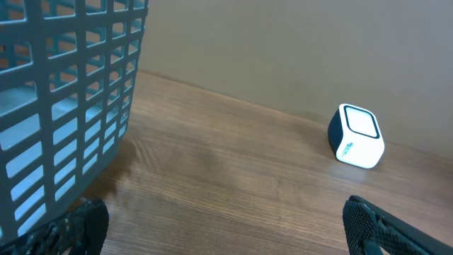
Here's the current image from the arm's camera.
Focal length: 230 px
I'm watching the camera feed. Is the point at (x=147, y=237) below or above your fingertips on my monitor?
The point at (x=147, y=237) appears below the fingertips in the shot.
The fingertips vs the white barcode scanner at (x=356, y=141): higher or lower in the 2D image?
The fingertips are lower in the 2D image.
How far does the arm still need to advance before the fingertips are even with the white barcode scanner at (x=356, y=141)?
Approx. 0.328 m.
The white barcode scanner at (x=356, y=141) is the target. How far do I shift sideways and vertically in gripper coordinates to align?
You'd move 0.256 m to the right and 0.152 m down.
